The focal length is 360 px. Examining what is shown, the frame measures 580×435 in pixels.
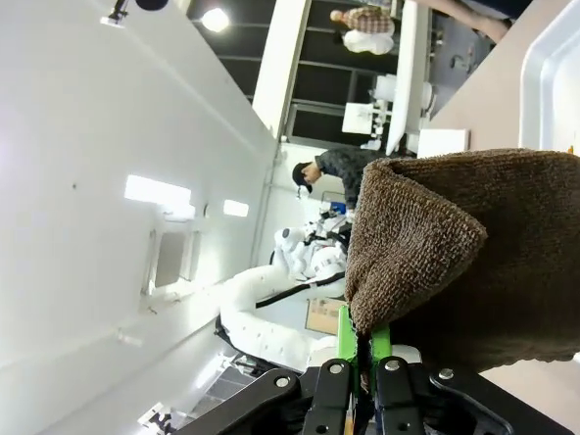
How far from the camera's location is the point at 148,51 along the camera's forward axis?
7.516 ft

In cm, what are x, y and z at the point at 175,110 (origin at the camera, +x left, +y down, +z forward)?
(98.3, -92.5, 288.7)

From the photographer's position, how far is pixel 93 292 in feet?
7.038

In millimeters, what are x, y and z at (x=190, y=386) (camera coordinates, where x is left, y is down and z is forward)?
(1239, 2094, 3994)

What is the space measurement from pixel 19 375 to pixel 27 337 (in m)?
0.236

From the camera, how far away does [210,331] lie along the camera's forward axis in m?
4.568

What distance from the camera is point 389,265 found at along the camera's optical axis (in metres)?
0.112

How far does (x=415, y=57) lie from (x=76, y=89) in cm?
195.2

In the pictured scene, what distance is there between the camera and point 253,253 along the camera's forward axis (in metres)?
6.154

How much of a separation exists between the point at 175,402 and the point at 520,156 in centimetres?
431.0

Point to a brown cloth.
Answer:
[485,257]

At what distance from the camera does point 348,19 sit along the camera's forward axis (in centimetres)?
452.2

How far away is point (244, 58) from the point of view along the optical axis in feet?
20.021

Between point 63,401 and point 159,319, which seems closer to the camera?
point 63,401

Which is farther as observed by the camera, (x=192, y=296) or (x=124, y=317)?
(x=192, y=296)

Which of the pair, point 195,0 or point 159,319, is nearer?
point 159,319

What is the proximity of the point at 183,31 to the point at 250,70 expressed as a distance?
360.7 centimetres

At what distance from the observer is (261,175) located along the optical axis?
234.57 inches
